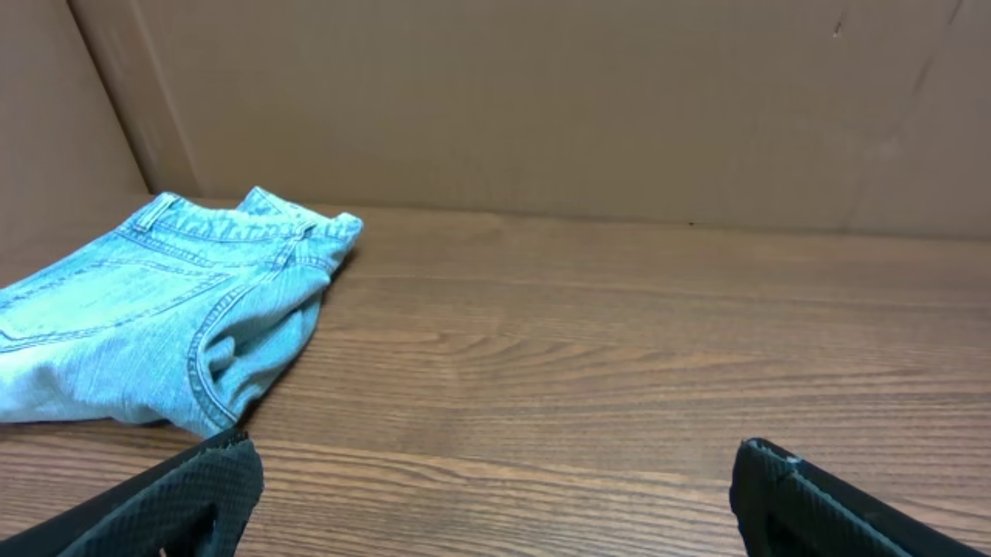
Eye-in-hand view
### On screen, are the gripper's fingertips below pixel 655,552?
no

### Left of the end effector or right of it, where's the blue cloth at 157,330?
left

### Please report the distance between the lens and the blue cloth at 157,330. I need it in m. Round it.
approximately 0.30 m

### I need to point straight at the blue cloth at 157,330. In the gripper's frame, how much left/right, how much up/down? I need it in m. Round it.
left 0.21 m, then down 0.09 m

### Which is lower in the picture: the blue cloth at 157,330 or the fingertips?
the fingertips

